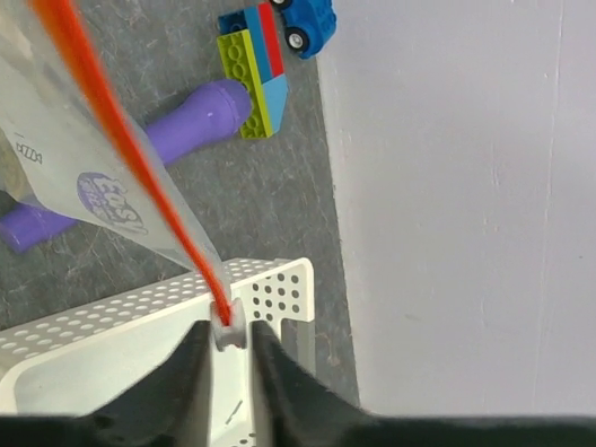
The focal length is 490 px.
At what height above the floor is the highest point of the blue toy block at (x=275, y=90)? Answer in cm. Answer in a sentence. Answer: Measured up from the floor, the highest point of the blue toy block at (x=275, y=90) is at 3.2 cm.
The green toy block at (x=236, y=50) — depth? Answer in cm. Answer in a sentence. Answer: The green toy block at (x=236, y=50) has a depth from the camera of 43.7 cm.
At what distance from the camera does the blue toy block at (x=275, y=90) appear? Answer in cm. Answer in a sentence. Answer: From where the picture was taken, the blue toy block at (x=275, y=90) is about 46.3 cm away.
